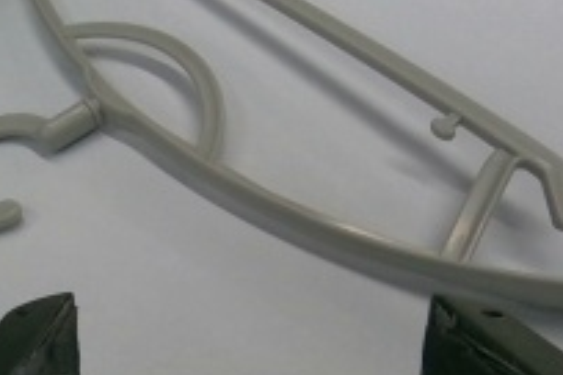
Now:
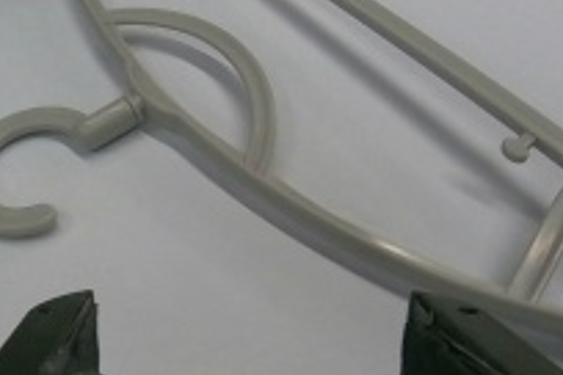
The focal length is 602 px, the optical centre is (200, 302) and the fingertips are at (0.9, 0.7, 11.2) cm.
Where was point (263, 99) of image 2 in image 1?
[213, 98]
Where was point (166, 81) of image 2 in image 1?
[122, 85]
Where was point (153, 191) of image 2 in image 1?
[113, 186]
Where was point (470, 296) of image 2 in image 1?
[411, 262]
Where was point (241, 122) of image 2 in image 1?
[193, 120]
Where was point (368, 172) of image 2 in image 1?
[312, 158]
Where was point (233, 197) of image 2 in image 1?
[188, 187]
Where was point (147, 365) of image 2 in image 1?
[123, 361]
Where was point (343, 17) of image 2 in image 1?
[286, 23]
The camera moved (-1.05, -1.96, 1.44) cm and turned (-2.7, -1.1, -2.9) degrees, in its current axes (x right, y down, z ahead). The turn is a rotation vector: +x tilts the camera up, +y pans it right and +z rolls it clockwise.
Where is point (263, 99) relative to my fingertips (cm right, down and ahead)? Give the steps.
Match in image 1: (213, 98)
Lens distortion: small
Corrected for the turn = (213, 98) rotated by (2.7, 1.1, 2.9) degrees = (236, 67)
Parallax in y = 67 - 99 = -32 px
Pixels from centre = 67 - 302 = -235 px
Depth = (focal length * move down - pixels from centre * move ahead) / parallax = (602 * (-1.96) - (-235) * 1.44) / (-32) = (-1179.92 - (-338.4)) / (-32) = -841.52 / (-32) = 26.3 cm
Right of the camera = (x - centre x) * depth / focal length = (263 - 200) * 26.3 / 602 = 2.8 cm
Down from the camera = (y - centre y) * depth / focal length = (99 - 302) * 26.3 / 602 = -8.9 cm
Offset = (right, down, depth) - fingertips = (2.8, -8.9, 26.3) - (0.9, 0.7, 11.2) = (1.9, -9.6, 15.1) cm
Between the fingers? no
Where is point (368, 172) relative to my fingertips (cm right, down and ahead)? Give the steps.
Match in image 1: (312, 158)
Lens distortion: small
Corrected for the turn = (312, 158) rotated by (2.7, 1.1, 2.9) degrees = (333, 133)
Parallax in y = 133 - 172 = -39 px
Pixels from centre = 133 - 302 = -169 px
Depth = (focal length * move down - pixels from centre * move ahead) / parallax = (602 * (-1.96) - (-169) * 1.44) / (-39) = (-1179.92 - (-243.36)) / (-39) = -936.56 / (-39) = 24.0 cm
Right of the camera = (x - centre x) * depth / focal length = (368 - 200) * 24.0 / 602 = 6.7 cm
Down from the camera = (y - centre y) * depth / focal length = (172 - 302) * 24.0 / 602 = -5.2 cm
Offset = (right, down, depth) - fingertips = (6.7, -5.2, 24.0) - (0.9, 0.7, 11.2) = (5.8, -5.9, 12.8) cm
Between the fingers? no
